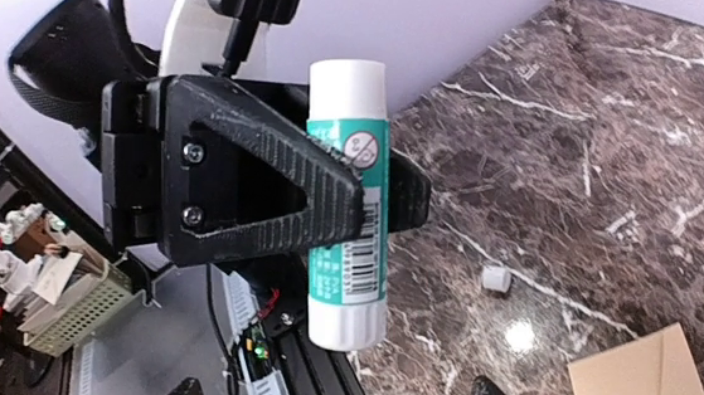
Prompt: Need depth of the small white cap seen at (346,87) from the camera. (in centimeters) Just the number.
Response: 11.2

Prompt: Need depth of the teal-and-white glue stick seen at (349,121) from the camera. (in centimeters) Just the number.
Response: 11.2

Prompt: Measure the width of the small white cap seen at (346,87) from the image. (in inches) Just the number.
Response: 0.8

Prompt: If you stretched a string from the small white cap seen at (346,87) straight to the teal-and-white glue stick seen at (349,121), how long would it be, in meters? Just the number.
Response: 0.009

